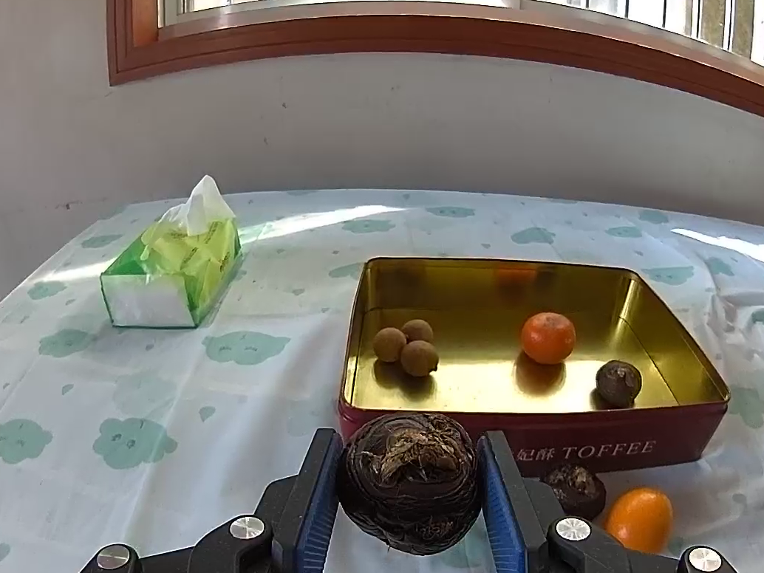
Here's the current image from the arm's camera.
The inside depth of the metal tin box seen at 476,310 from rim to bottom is 0.047 metres.
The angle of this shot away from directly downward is 61 degrees.
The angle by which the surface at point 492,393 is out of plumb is 90 degrees.
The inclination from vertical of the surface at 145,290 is 8 degrees.
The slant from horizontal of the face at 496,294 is 90 degrees.
